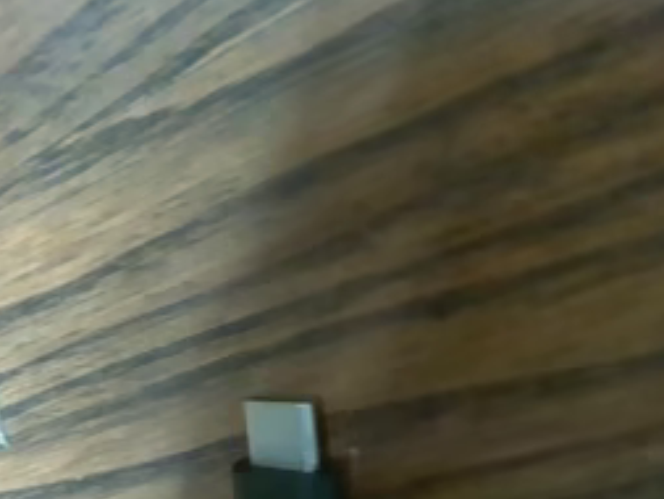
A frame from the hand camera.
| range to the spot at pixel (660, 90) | 0.073 m |
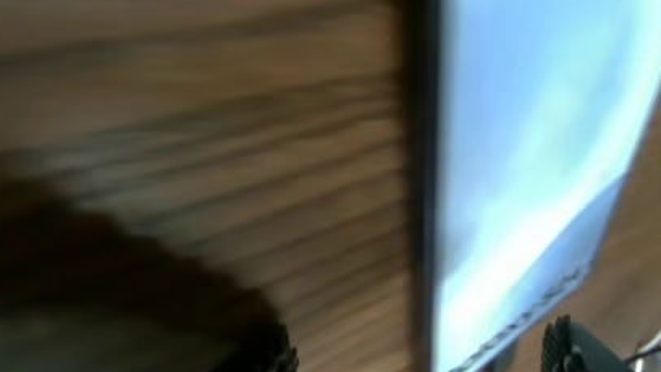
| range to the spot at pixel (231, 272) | 0.081 m |
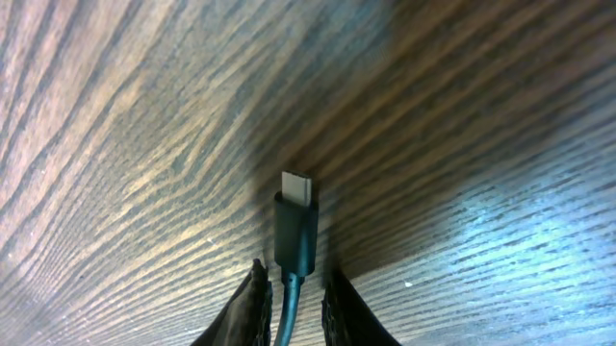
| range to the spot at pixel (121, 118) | 0.085 m |
